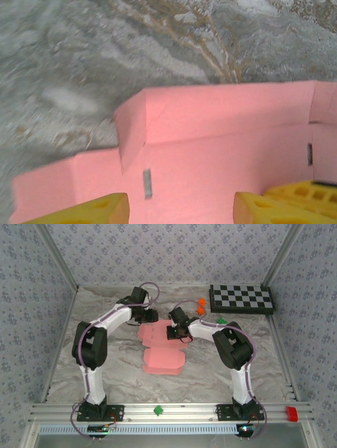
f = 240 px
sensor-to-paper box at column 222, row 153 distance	7 in
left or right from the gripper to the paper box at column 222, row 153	Right
